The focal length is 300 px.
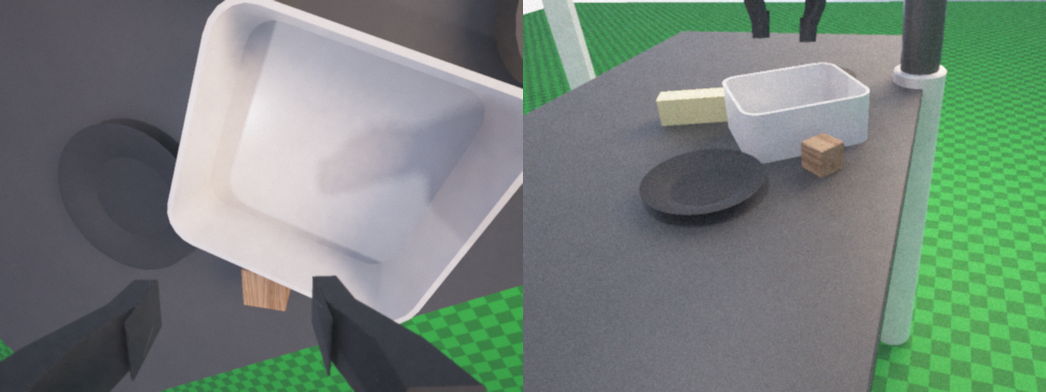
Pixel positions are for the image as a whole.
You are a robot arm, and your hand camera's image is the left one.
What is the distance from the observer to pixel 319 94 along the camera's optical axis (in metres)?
0.22

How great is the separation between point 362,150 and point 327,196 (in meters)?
0.04

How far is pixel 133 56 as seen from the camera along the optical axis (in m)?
0.24

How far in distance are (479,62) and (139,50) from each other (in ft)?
0.79

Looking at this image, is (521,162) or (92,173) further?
(92,173)

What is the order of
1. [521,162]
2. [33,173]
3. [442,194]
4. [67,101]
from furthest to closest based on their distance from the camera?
[33,173], [67,101], [442,194], [521,162]

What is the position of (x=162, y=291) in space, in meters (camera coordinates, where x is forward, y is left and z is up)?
(0.339, 0.111, -0.107)

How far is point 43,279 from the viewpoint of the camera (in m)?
0.39

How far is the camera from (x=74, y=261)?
14.04 inches

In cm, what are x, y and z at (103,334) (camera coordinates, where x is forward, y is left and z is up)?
(9.2, 4.8, -4.2)

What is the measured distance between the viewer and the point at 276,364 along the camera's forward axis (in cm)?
131.6

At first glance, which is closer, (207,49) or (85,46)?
(207,49)

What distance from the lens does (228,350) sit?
350 mm

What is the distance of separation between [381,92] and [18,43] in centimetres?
30.6

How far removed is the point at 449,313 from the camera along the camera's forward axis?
3.323 feet

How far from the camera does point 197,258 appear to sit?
0.31 meters

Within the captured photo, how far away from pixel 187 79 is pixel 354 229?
0.18 m
